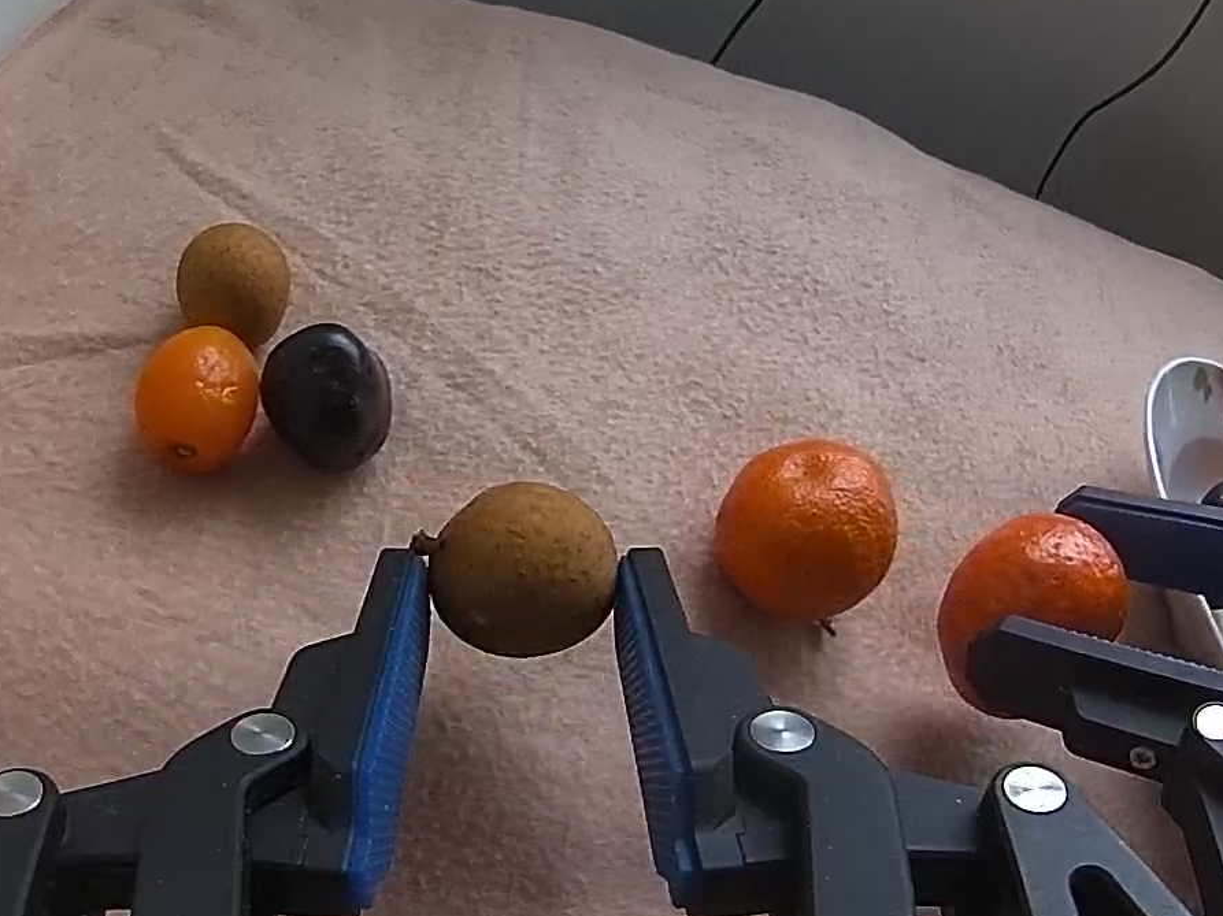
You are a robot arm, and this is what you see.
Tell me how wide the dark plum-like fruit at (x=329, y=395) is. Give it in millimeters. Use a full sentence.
The width across the dark plum-like fruit at (x=329, y=395) works out to 27mm.
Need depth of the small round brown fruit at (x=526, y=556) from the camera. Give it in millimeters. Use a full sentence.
The small round brown fruit at (x=526, y=556) sits 111mm from the camera.
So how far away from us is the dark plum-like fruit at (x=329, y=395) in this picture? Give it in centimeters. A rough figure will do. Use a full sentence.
The dark plum-like fruit at (x=329, y=395) lies at roughly 15cm from the camera.
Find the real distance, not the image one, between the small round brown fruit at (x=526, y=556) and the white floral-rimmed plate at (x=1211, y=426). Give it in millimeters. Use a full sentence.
The small round brown fruit at (x=526, y=556) and the white floral-rimmed plate at (x=1211, y=426) sit about 263mm from each other.
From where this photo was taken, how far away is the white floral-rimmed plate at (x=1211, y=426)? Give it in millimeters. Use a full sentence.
From the viewpoint of this photo, the white floral-rimmed plate at (x=1211, y=426) is 220mm away.
